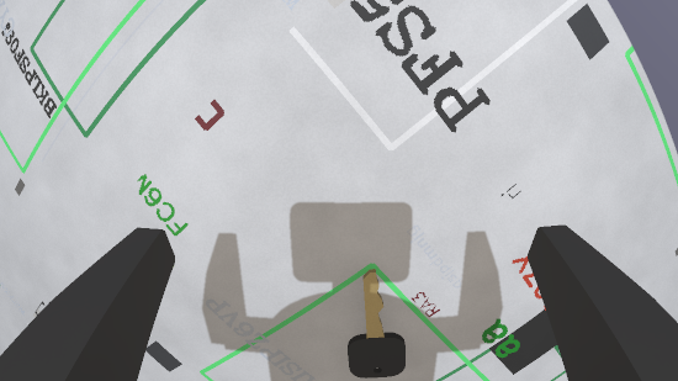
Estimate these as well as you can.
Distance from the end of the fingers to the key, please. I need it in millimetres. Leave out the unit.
90
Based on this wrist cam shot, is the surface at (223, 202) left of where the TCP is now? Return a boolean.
True
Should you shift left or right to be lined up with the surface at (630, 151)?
right
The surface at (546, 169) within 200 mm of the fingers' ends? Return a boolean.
True
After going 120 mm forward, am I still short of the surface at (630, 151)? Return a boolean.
False
